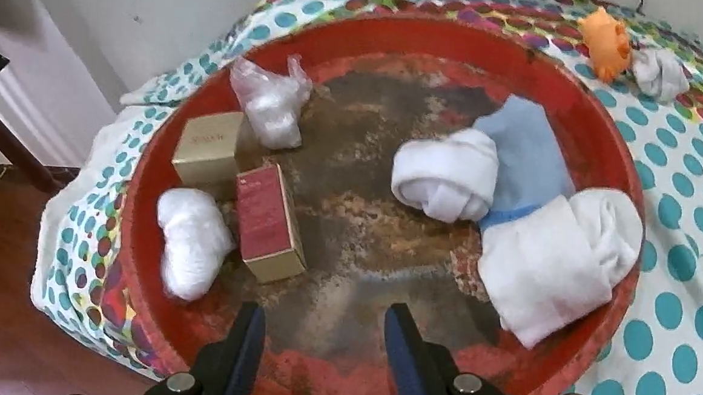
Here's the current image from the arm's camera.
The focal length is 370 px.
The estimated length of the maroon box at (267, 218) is 69 mm.
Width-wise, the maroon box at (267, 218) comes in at 33 mm.
